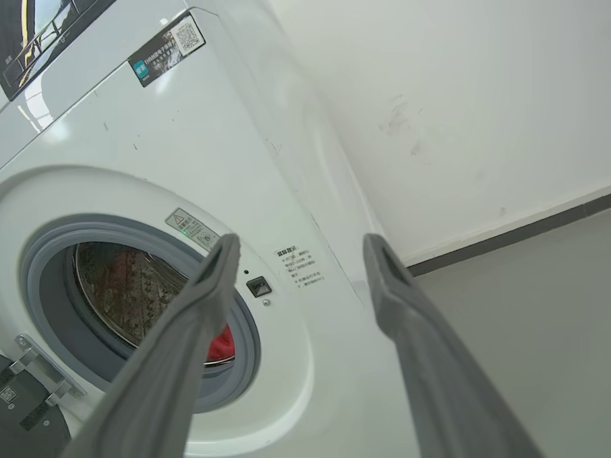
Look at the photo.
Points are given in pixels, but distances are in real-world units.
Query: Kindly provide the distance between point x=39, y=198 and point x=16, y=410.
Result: 0.34 metres.
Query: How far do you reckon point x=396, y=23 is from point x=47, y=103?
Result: 0.74 metres.
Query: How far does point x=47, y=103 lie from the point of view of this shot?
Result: 0.27 metres.
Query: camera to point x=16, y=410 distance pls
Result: 0.43 metres.
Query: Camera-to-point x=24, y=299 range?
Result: 0.43 metres.
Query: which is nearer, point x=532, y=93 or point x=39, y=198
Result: Point x=39, y=198.
